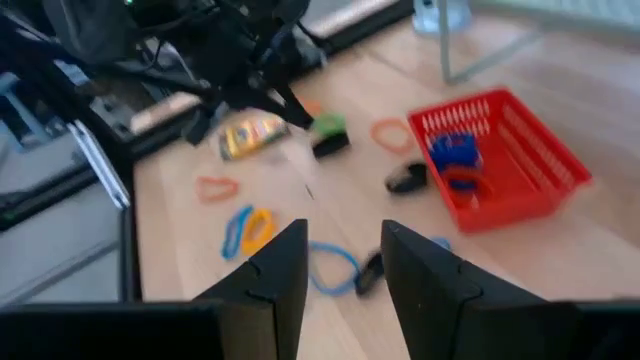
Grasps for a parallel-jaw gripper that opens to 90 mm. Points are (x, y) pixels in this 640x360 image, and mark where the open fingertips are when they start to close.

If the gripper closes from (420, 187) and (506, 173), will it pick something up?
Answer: Yes

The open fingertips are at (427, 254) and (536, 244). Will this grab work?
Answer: No

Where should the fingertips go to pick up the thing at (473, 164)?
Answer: [[411, 175], [492, 163]]

